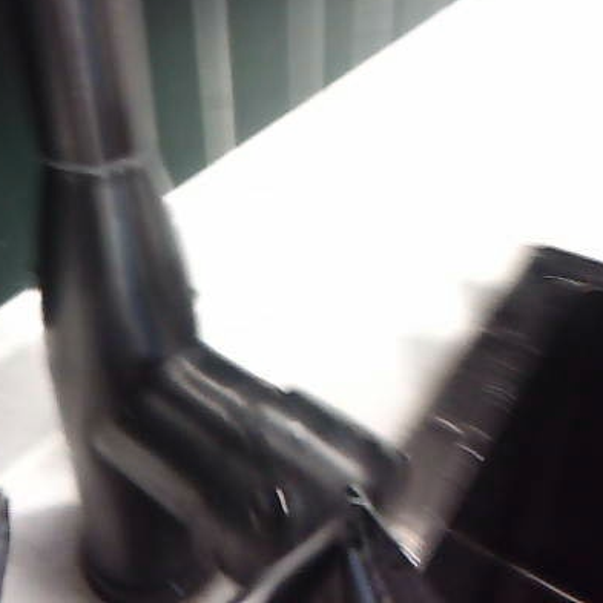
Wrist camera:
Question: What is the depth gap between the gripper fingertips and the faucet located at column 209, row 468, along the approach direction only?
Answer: 5 centimetres forward.

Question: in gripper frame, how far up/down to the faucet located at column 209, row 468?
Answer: 4 centimetres down.

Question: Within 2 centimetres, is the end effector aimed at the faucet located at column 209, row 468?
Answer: No

